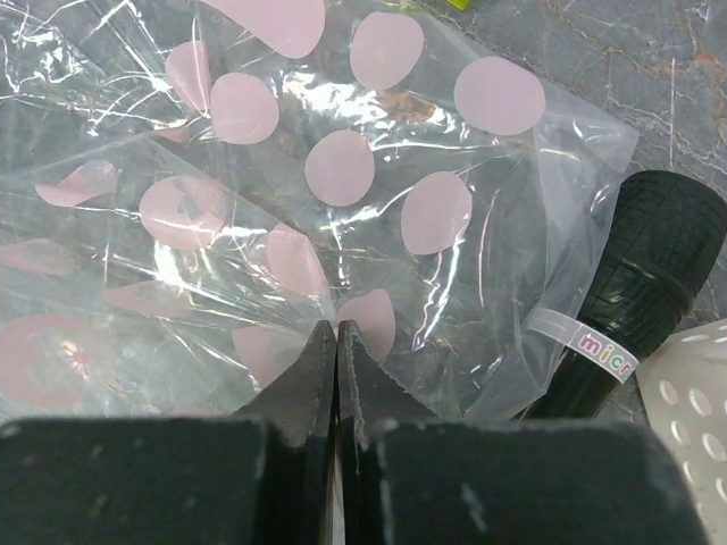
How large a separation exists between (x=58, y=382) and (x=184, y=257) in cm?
7.0

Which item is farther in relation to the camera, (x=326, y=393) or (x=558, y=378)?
(x=558, y=378)

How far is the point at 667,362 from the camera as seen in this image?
176 mm

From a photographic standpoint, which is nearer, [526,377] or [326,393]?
[326,393]

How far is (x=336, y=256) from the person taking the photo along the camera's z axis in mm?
177

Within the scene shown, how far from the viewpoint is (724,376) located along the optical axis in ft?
0.484

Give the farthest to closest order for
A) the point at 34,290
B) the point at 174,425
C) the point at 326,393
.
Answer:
the point at 34,290
the point at 326,393
the point at 174,425

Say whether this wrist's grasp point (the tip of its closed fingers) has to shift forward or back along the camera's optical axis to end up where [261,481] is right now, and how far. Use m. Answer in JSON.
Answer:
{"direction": "back", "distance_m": 0.116}

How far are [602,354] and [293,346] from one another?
104mm

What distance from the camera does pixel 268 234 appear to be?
17.9 centimetres

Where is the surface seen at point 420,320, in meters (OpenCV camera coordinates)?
(0.020, 0.017, 0.178)

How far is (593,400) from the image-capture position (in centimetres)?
16.1

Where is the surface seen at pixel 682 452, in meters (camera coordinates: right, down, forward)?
(0.114, 0.064, 0.179)

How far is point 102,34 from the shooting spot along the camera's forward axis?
0.628ft

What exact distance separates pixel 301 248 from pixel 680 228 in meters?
0.130

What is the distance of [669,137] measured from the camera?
208 mm

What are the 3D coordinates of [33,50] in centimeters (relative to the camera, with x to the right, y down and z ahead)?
(-13.3, -8.9, 19.0)

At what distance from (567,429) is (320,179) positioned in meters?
0.151

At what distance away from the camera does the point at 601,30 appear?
0.209 m

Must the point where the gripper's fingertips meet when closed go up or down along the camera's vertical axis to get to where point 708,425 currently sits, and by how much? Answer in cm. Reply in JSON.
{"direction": "down", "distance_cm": 3.1}

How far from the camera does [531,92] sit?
16.7 centimetres

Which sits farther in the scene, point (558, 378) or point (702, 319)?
point (702, 319)

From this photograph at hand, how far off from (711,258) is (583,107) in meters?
0.075

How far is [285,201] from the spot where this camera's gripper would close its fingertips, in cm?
5.7

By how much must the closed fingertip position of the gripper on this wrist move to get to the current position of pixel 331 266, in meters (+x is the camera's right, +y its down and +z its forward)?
(-0.004, -0.020, 0.028)

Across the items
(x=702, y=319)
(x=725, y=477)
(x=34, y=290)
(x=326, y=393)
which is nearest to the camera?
(x=326, y=393)

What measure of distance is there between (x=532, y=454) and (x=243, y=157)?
168 millimetres
